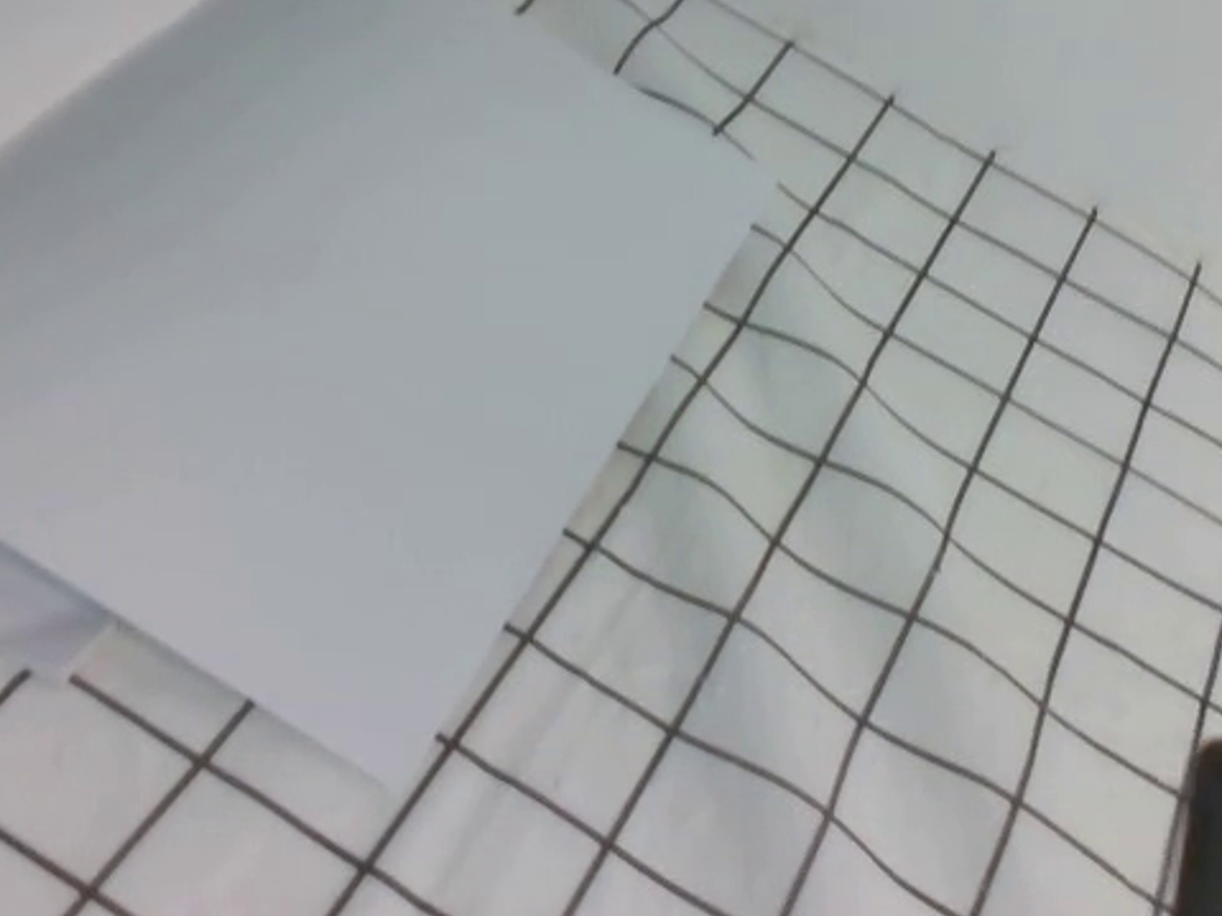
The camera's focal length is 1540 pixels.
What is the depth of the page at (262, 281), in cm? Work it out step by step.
True size ≈ 20.6 cm
Edges: (28, 137), (588, 483)
Size in the image = √((588 − 28)² + (483 − 137)²) = 658 px
Depth = focal length × true size / size in the image = 1540 × 20.6 / 658 = 48.2 cm
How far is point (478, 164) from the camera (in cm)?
54.0
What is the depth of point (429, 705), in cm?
41.1
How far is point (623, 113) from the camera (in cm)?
58.1
